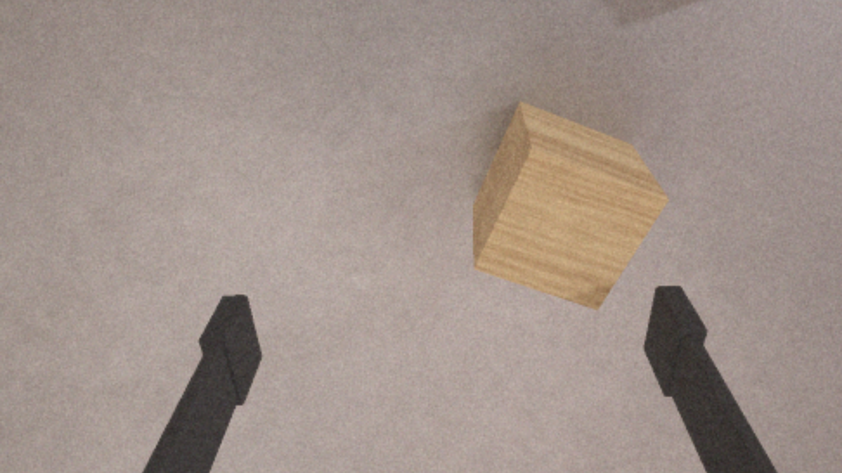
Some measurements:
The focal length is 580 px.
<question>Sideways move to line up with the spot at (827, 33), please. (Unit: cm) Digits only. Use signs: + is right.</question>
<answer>+10.4</answer>
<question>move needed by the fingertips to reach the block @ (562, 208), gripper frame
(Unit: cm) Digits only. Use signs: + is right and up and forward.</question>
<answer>[+2.8, +3.1, +0.7]</answer>
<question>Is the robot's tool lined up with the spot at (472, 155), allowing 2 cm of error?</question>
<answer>nope</answer>
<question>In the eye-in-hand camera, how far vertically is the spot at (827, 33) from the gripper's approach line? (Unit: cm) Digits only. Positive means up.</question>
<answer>+6.7</answer>
